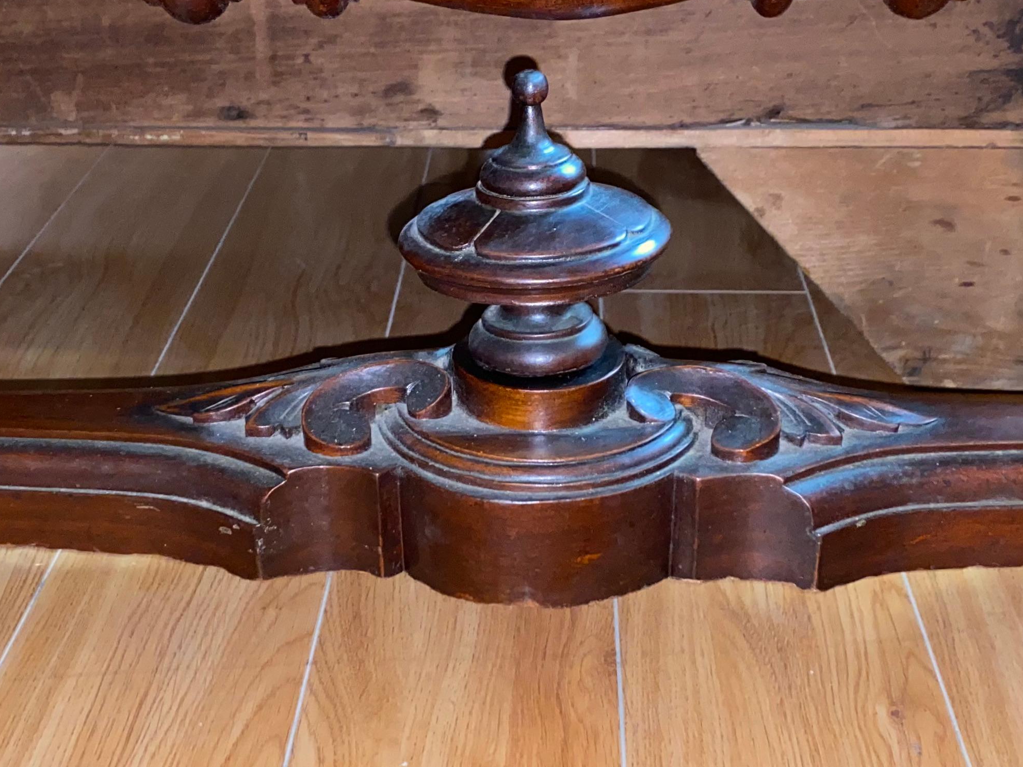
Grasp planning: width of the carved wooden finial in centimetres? About 9.5 cm
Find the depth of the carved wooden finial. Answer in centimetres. About 70.0 cm
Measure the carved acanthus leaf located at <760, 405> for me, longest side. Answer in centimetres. About 12.6 cm
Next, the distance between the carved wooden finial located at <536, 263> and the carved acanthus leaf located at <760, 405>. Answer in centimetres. About 12.5 cm
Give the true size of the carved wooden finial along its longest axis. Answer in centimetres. About 13.8 cm
